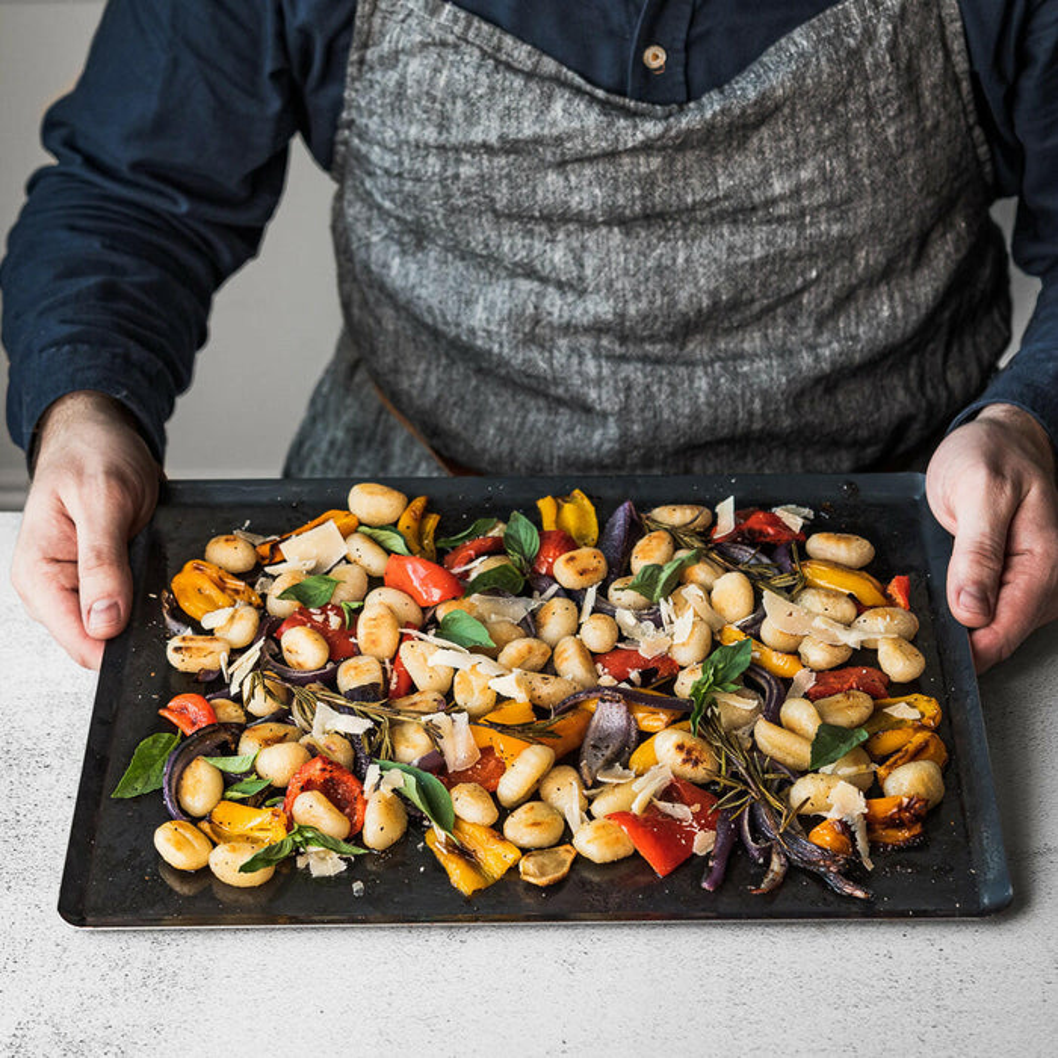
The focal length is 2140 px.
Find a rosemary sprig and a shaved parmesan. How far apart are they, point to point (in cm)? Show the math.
Rosemary sprig: pixel (750, 569), depth ~ 109.1 cm
Shaved parmesan: pixel (807, 621), depth ~ 104.9 cm
Offset in the image plane ~ 3.5 cm
Depth offset = 109.1 - 104.9 = 4.2 cm
Straight-line distance = sqrt(offset in the image plane**2 + depth offset**2) = sqrt(3.5**2 + 4.2**2) = 5.5 cm
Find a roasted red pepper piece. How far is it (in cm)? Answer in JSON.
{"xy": [668, 829], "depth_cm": 95.2}
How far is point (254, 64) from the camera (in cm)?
126.9
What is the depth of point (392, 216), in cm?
129.7
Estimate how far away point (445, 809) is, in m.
0.958
